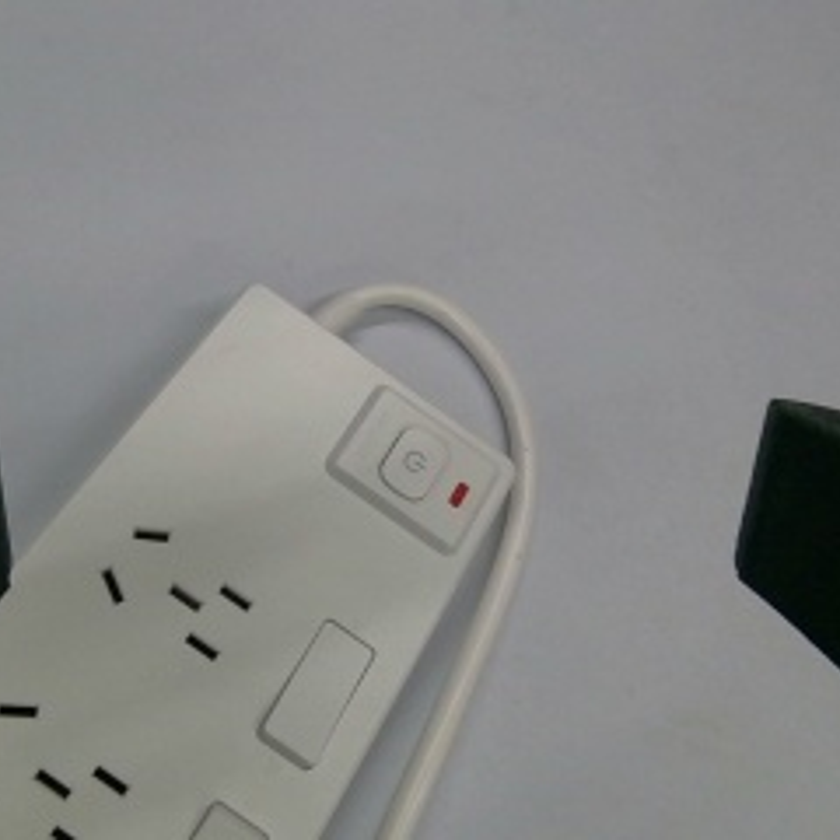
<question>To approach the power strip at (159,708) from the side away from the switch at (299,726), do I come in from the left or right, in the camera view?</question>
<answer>left</answer>
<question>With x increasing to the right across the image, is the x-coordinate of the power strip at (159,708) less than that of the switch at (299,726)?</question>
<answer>yes</answer>
